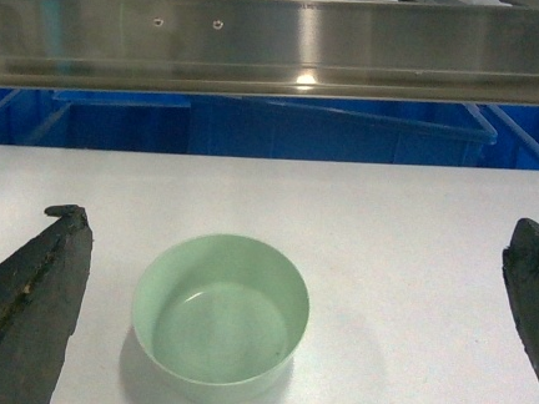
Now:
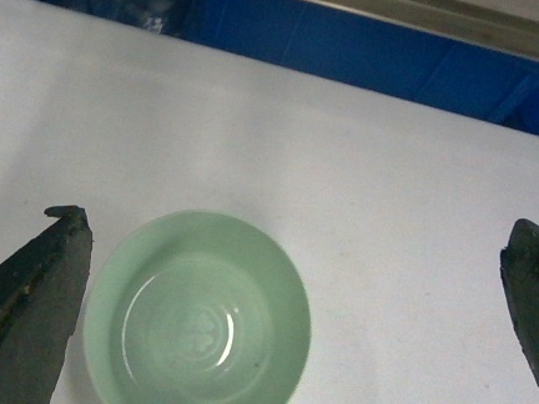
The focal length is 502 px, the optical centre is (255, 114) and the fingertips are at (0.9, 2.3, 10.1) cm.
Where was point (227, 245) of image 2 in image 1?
[237, 266]
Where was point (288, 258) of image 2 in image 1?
[290, 262]
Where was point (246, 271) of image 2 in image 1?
[256, 288]
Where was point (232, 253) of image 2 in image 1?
[242, 274]
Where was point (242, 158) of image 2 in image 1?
[242, 218]
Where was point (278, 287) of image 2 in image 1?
[282, 285]
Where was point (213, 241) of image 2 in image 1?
[226, 268]
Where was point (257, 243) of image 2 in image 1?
[262, 257]
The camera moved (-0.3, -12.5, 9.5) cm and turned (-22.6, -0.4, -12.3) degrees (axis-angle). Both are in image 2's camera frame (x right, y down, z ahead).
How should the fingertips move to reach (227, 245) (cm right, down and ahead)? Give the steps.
Same point in image 1: (237, 266)
Lens distortion: small
Without the rotation = (237, 266) rotated by (22.6, 0.4, 12.3) degrees = (231, 58)
Shift in y = 58 - 245 = -187 px
Pixels from centre = 58 - 114 = -56 px
Depth = (focal length * move down - pixels from centre * move ahead) / shift = (502 * (-12.5) - (-56) * 9.5) / (-187) = (-6275 - (-532)) / (-187) = -5743 / (-187) = 30.7 cm
Right of the camera = (x - centre x) * depth / focal length = (227 - 255) * 30.7 / 502 = -1.7 cm
Down from the camera = (y - centre y) * depth / focal length = (245 - 114) * 30.7 / 502 = 8.0 cm
Offset = (right, down, depth) - fingertips = (-1.7, 8.0, 30.7) - (0.9, 2.3, 10.1) = (-2.6, 5.7, 20.6) cm
Is that point where the fingertips would close? no
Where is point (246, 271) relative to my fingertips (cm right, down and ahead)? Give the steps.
Same point in image 1: (256, 288)
Lens distortion: small
Without the rotation = (256, 288) rotated by (22.6, 0.4, 12.3) degrees = (245, 82)
Shift in y = 82 - 271 = -189 px
Pixels from centre = 82 - 114 = -32 px
Depth = (focal length * move down - pixels from centre * move ahead) / shift = (502 * (-12.5) - (-32) * 9.5) / (-189) = (-6275 - (-304)) / (-189) = -5971 / (-189) = 31.6 cm
Right of the camera = (x - centre x) * depth / focal length = (246 - 255) * 31.6 / 502 = -0.6 cm
Down from the camera = (y - centre y) * depth / focal length = (271 - 114) * 31.6 / 502 = 9.9 cm
Offset = (right, down, depth) - fingertips = (-0.6, 9.9, 31.6) - (0.9, 2.3, 10.1) = (-1.5, 7.6, 21.5) cm
Is that point where the fingertips would close? no
